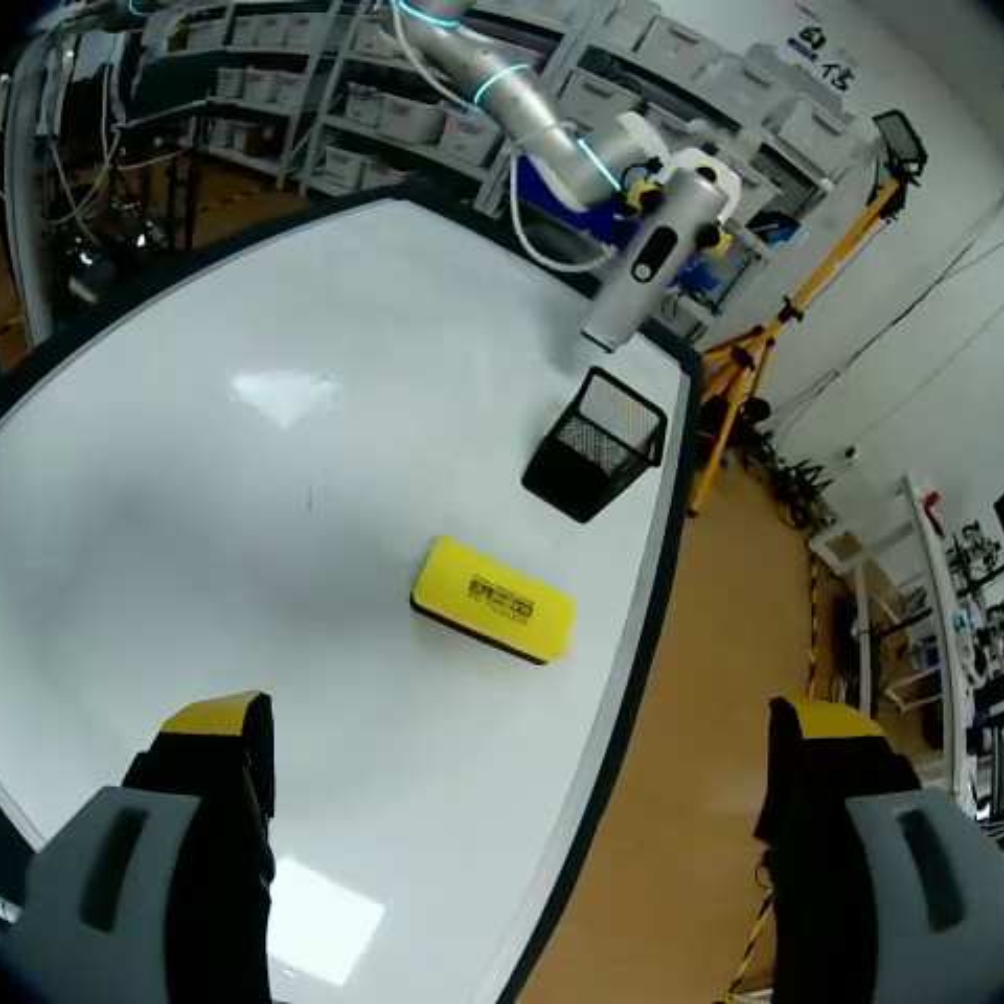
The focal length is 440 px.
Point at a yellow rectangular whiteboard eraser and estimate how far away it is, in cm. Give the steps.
Position in the image: (480, 597)
Edges: (424, 569), (568, 640)
Size in pixels = √((568 − 424)² + (640 − 569)²) = 161 px
Physical size ≈ 10.7 cm
Depth = focal length × physical size / size in pixels = 440 × 10.7 / 161 = 29.2 cm
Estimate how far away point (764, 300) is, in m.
1.800
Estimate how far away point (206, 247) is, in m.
0.366
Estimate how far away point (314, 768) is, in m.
0.204
